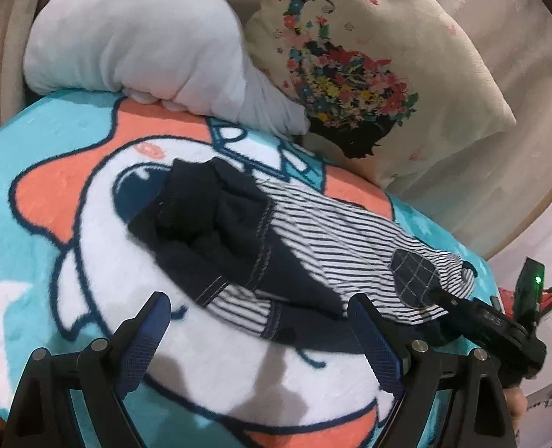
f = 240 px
From where the picture was taken, pixel (167,282) is about 149 millimeters away.
The depth of pixel (318,70) is 229 millimeters.
Measured point to point, the cream flower-print cushion near (373,62) and pixel (318,70) are 63 millimeters apart.
Of pixel (373,45) and pixel (249,320), the one with the larger depth is pixel (373,45).
The scene depth at the cream flower-print cushion near (373,62) is 197 millimeters.
Going straight from pixel (373,45) to pixel (68,123) covers 344 millimeters.
